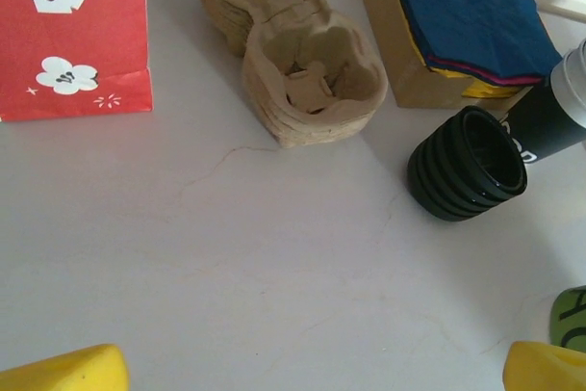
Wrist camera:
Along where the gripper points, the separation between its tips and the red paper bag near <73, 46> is 18.7 cm.
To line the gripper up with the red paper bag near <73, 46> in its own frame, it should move 14.9 cm to the left and 6.9 cm up.
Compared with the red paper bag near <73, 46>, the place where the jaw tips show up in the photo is lower.
